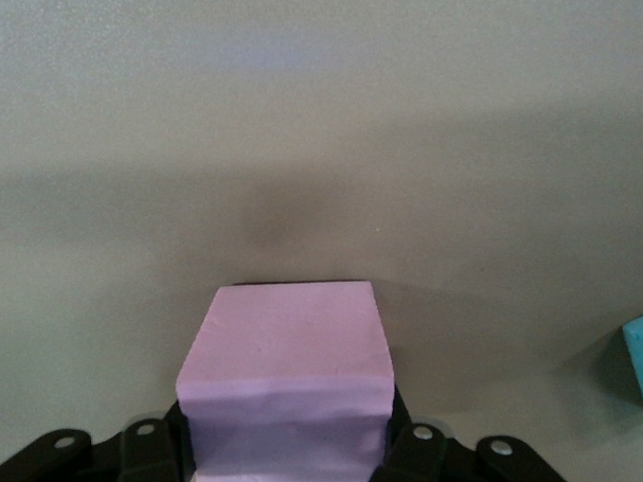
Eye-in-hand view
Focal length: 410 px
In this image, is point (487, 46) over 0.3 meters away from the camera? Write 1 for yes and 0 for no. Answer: 0
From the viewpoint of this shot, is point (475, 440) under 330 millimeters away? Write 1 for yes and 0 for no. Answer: 1
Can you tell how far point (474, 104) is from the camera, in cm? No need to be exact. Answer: 14
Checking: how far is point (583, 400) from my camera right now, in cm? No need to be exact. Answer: 20
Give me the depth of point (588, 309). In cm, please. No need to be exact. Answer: 18
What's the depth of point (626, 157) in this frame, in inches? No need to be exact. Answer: 6
